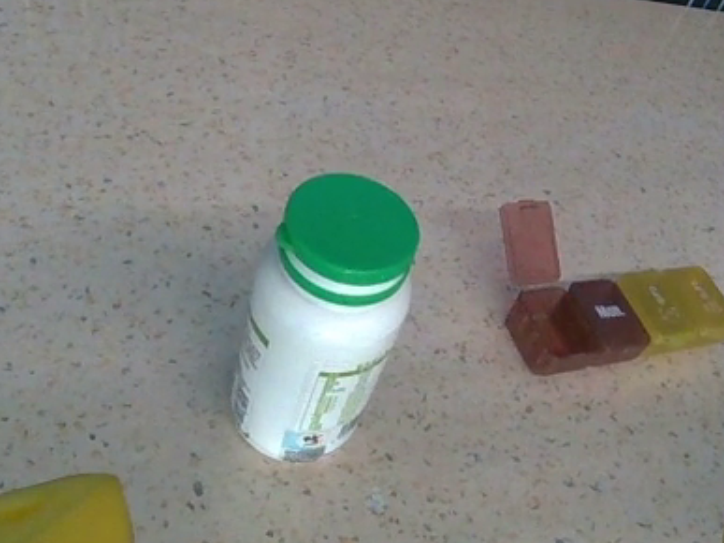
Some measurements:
Someone sharing the camera's viewpoint is told to glance toward the dark red box near (575, 328). With 12 o'clock straight ahead, should they glance nearer 9 o'clock or 3 o'clock?
3 o'clock
Which way should the dark red box near (575, 328) be pushed to move it toward the middle of the photo, right or left?
left
